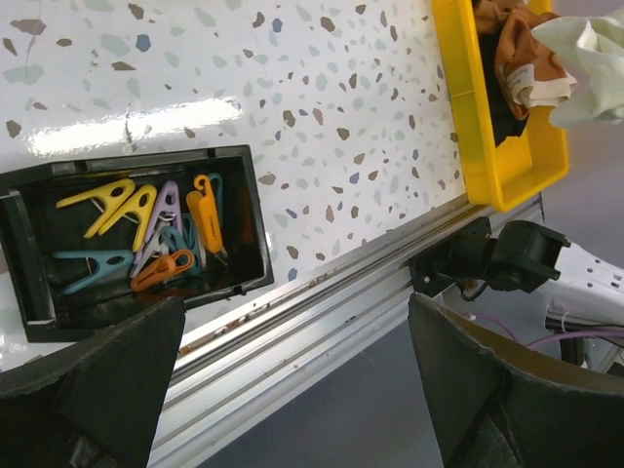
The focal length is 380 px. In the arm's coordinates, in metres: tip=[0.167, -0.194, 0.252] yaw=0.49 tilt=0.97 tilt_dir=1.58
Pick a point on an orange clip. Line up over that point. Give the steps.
Orange clip: at (163, 268)
Going straight down, the gripper lands at: (172, 261)
Gap right in the picture ≈ -0.002 m
Gap up in the picture ≈ -0.008 m
Picture right, in the arm's axes = (cos(yaw), sin(yaw)) = (cos(0.49), sin(0.49)) = (0.882, 0.471)
Picture up, in the arm's axes = (-sin(yaw), cos(yaw)) = (-0.471, 0.882)
Move = gap right × picture right + gap up × picture up = -0.002 × (0.882, 0.471) + (-0.008) × (-0.471, 0.882) = (0.002, -0.008) m
Goal = tip + move = (0.167, -0.194) + (0.002, -0.008) = (0.169, -0.202) m
Distance to move = √(0.002² + (-0.008)²) = 0.008 m
Lined up to begin with (within 0.02 m)? 0.008 < 0.02, so yes
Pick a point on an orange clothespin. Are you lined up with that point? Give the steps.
Orange clothespin: at (202, 205)
Going straight down, the gripper lands at: (172, 261)
Gap right in the picture ≈ 0.027 m
Gap up in the picture ≈ 0.047 m
Picture right, in the arm's axes = (cos(yaw), sin(yaw)) = (cos(0.49), sin(0.49)) = (0.882, 0.471)
Picture up, in the arm's axes = (-sin(yaw), cos(yaw)) = (-0.471, 0.882)
Move = gap right × picture right + gap up × picture up = 0.027 × (0.882, 0.471) + 0.047 × (-0.471, 0.882) = (0.002, 0.054) m
Goal = tip + move = (0.167, -0.194) + (0.002, 0.054) = (0.169, -0.140) m
Distance to move = √(0.002² + 0.054²) = 0.054 m
Lined up (within 0.02 m)? 0.054 ≥ 0.02, so no
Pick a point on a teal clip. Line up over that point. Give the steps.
Teal clip: at (189, 229)
Going straight down, the gripper lands at: (172, 261)
Gap right in the picture ≈ 0.027 m
Gap up in the picture ≈ 0.025 m
Picture right, in the arm's axes = (cos(yaw), sin(yaw)) = (cos(0.49), sin(0.49)) = (0.882, 0.471)
Picture up, in the arm's axes = (-sin(yaw), cos(yaw)) = (-0.471, 0.882)
Move = gap right × picture right + gap up × picture up = 0.027 × (0.882, 0.471) + 0.025 × (-0.471, 0.882) = (0.012, 0.035) m
Goal = tip + move = (0.167, -0.194) + (0.012, 0.035) = (0.179, -0.159) m
Distance to move = √(0.012² + 0.035²) = 0.037 m
Lined up to begin with (within 0.02 m)? 0.037 ≥ 0.02, so no
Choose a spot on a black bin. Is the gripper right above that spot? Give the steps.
Black bin: at (35, 229)
Going straight down, the gripper lands at: (172, 261)
Gap right in the picture ≈ -0.090 m
Gap up in the picture ≈ 0.025 m
Picture right, in the arm's axes = (cos(yaw), sin(yaw)) = (cos(0.49), sin(0.49)) = (0.882, 0.471)
Picture up, in the arm's axes = (-sin(yaw), cos(yaw)) = (-0.471, 0.882)
Move = gap right × picture right + gap up × picture up = -0.090 × (0.882, 0.471) + 0.025 × (-0.471, 0.882) = (-0.091, -0.020) m
Goal = tip + move = (0.167, -0.194) + (-0.091, -0.020) = (0.076, -0.214) m
Distance to move = √((-0.091)² + (-0.020)²) = 0.093 m
Lined up (within 0.02 m)? 0.093 ≥ 0.02, so no
